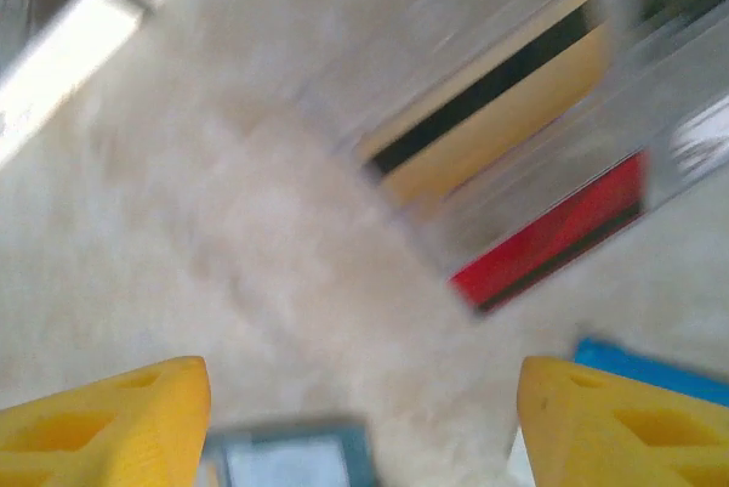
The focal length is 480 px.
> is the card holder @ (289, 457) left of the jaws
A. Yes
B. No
A
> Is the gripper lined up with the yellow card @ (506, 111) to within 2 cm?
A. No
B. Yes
A
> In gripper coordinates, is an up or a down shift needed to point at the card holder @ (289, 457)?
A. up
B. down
B
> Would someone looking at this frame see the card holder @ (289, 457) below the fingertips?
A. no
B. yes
B
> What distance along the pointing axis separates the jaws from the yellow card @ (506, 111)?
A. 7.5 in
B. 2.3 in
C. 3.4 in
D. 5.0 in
C
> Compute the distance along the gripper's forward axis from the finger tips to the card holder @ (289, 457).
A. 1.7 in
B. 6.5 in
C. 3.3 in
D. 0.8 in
C
